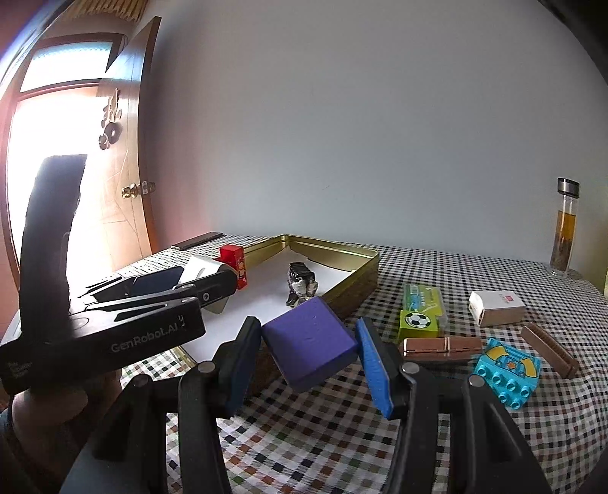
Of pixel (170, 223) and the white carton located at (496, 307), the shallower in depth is the white carton located at (496, 307).
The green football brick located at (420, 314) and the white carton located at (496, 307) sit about 110 mm from each other.
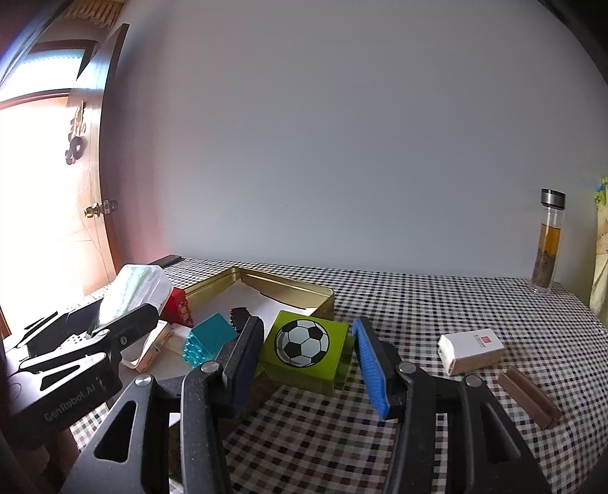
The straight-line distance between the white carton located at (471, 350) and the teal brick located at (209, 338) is 261 mm.
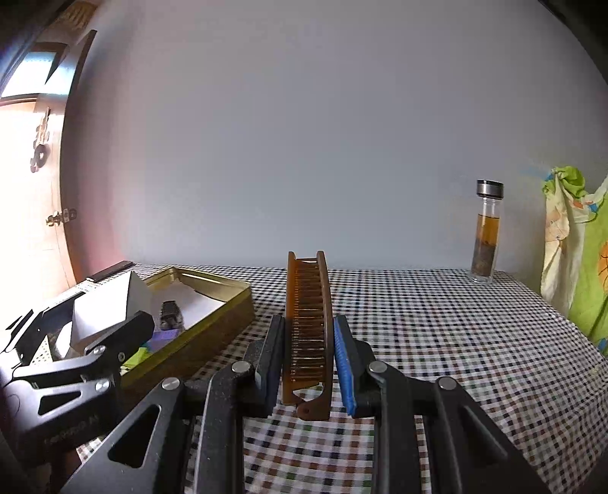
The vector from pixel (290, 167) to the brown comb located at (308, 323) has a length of 415 mm.
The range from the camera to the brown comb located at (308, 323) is 115 mm.
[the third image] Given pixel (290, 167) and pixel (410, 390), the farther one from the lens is pixel (290, 167).
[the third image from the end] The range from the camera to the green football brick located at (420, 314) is 207 mm.
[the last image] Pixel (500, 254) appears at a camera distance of 430 mm.
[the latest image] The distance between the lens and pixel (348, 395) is 71 mm.
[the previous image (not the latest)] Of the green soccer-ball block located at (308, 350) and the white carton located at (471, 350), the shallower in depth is the green soccer-ball block.
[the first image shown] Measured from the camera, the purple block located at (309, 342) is 107 mm away.
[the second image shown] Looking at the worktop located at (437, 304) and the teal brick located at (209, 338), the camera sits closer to the teal brick.
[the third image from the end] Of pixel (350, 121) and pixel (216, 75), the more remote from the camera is pixel (216, 75).
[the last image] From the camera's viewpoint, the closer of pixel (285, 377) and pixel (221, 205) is pixel (285, 377).
